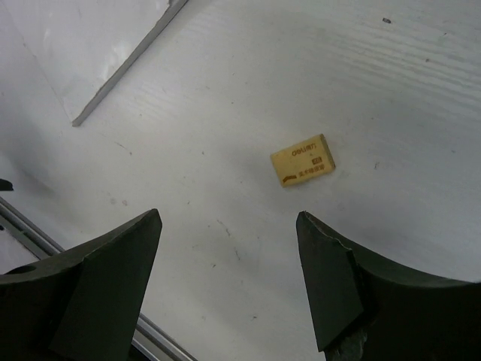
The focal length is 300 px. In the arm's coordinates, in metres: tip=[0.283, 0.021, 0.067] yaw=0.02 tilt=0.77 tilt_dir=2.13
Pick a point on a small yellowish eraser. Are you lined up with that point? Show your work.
Small yellowish eraser: pixel (308, 159)
Going straight down, the gripper lands at: (268, 191)
Error right in the picture ≈ 0.030 m
Error up in the picture ≈ 0.025 m
Picture right, in the arm's axes = (cos(yaw), sin(yaw)) = (cos(0.02), sin(0.02)) = (1.000, 0.020)
Picture up, in the arm's axes = (-sin(yaw), cos(yaw)) = (-0.020, 1.000)
Move = error right × picture right + error up × picture up = 0.030 × (1.000, 0.020) + 0.025 × (-0.020, 1.000) = (0.029, 0.026) m
Goal = tip + move = (0.283, 0.021) + (0.029, 0.026) = (0.312, 0.047) m
Length of the move = √(0.029² + 0.026²) = 0.039 m
Lined up (within 0.02 m)? 0.039 ≥ 0.02, so no
